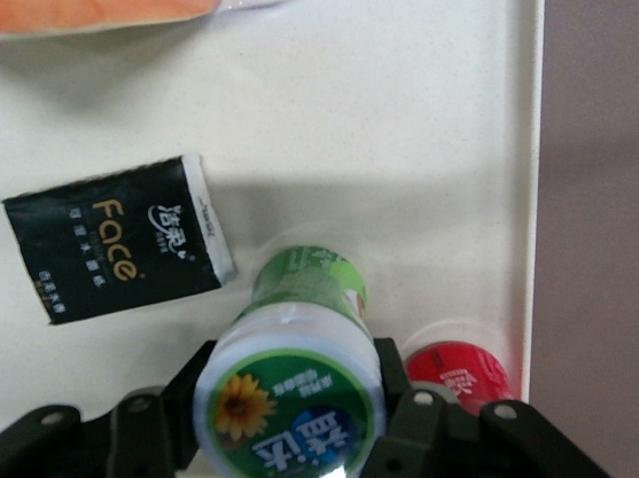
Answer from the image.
Relative to the green gum at <296, 369>, the black packet at <117, 236> is, in the camera's directions, 7.1 cm to the left, 3.1 cm up and 5.0 cm forward.
The vertical direction in the picture that takes the tray at <441, 100> to the black packet is down.
Camera depth of the tray at <441, 100> relative to the green gum: farther.
